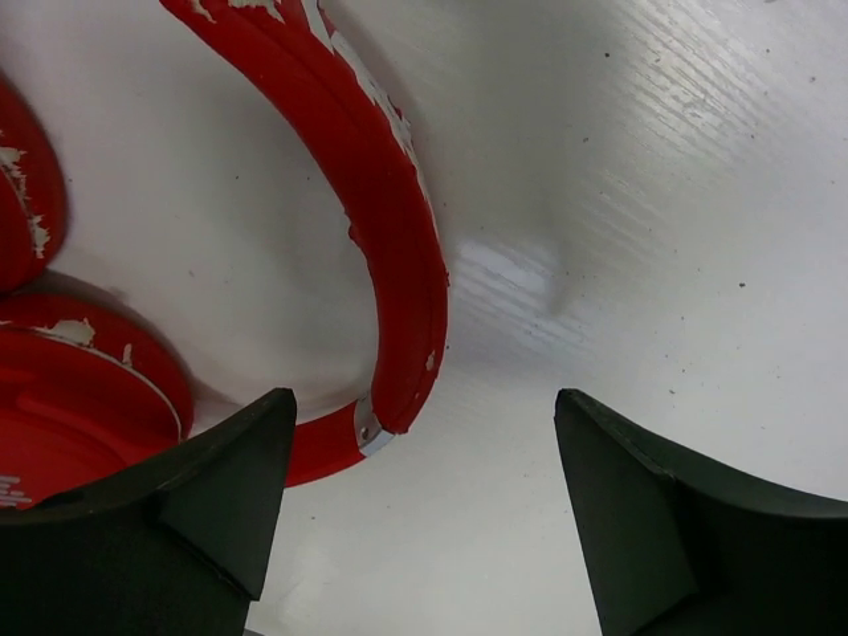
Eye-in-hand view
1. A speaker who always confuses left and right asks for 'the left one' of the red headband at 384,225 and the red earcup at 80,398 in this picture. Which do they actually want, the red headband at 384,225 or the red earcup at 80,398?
the red headband
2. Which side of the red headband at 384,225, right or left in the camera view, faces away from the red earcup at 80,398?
right
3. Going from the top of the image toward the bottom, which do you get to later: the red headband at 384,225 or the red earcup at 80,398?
the red earcup
